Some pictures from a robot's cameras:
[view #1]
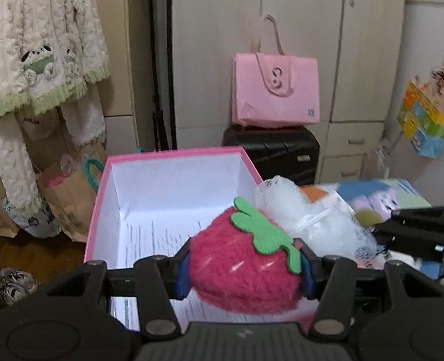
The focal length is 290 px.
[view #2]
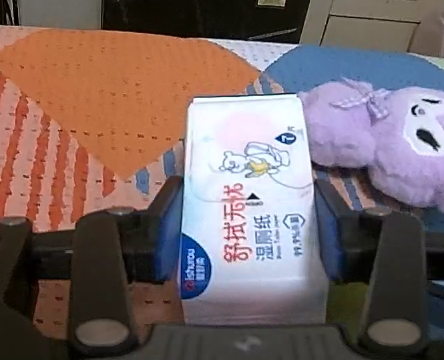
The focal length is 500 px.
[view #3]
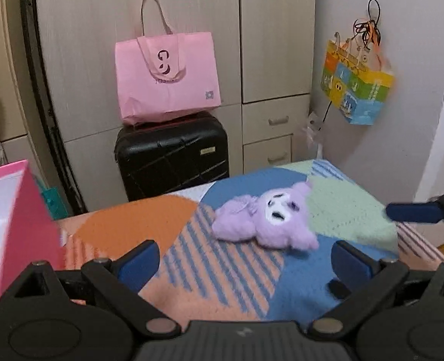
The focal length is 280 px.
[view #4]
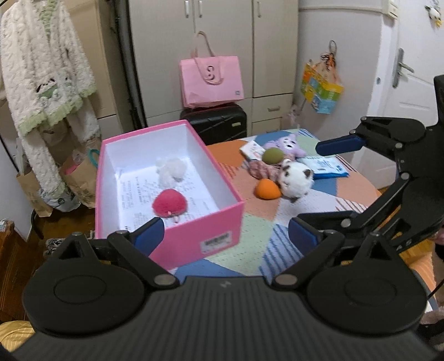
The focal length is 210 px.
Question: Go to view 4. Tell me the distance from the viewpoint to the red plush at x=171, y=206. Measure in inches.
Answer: About 14.3 inches

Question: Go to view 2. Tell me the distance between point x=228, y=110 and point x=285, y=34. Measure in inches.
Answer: About 27.3 inches

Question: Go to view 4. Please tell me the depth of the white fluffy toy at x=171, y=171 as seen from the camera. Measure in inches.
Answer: About 17.3 inches

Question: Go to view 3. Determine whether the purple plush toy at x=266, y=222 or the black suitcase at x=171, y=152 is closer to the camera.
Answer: The purple plush toy

